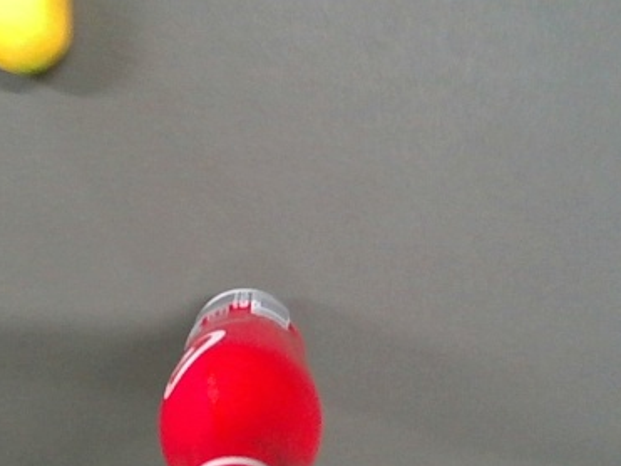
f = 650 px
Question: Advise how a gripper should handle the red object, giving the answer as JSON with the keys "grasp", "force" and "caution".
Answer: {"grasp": "close the fingers around opposite sides of its rounded body", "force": "gentle but firm", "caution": "avoid squeezing hard or tipping it, as it may contain liquid"}

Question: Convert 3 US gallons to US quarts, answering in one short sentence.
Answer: 3 US gallons is 12 US quarts.

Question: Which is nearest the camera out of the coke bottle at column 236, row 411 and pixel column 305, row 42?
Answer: The coke bottle at column 236, row 411.

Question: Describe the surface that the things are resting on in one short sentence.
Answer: They are on a plain, flat, matte grey surface.

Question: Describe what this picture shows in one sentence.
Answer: A shiny red drink container with white markings stands near the bottom edge of a plain grey surface, and part of a rounded yellow object shows in the top left corner.

